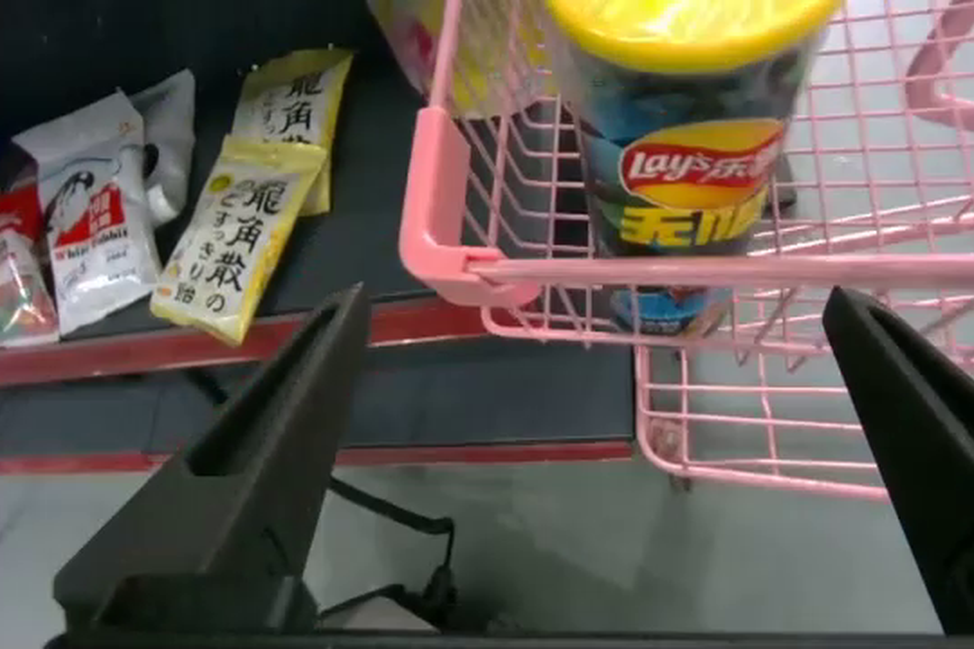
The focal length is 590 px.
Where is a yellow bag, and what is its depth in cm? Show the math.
Position in the image: (224, 258)
Edges: (193, 325), (277, 143)
Size in the image = √((277 − 193)² + (325 − 143)²) = 200 px
True size ≈ 18.9 cm
Depth = focal length × true size / size in the image = 590 × 18.9 / 200 = 55.8 cm
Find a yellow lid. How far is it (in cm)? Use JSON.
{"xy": [682, 36], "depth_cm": 11.4}
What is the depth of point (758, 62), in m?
0.118
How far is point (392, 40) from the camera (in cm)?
50.1
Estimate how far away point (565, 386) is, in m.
0.841
